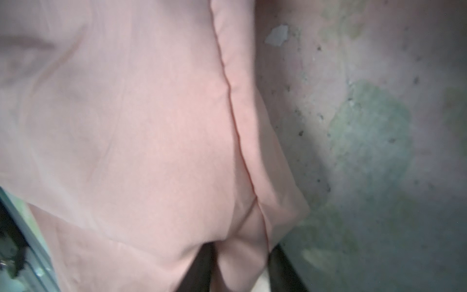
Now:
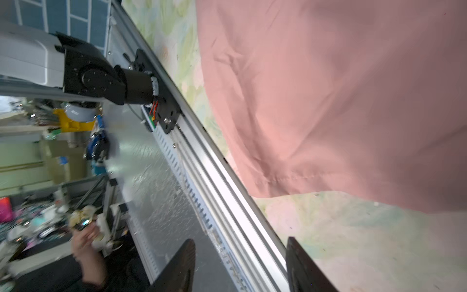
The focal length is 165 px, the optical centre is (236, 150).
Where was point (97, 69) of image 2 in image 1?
moved
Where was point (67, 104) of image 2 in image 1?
out of view
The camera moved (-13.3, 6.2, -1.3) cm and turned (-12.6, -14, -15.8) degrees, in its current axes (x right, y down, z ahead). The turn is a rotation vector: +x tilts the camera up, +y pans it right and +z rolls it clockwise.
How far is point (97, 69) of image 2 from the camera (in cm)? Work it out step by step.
In image 1: it moved, so can't triangulate
Depth ~ 24.8 cm
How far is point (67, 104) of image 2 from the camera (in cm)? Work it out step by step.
In image 1: out of view, so can't triangulate
Depth ~ 60.5 cm
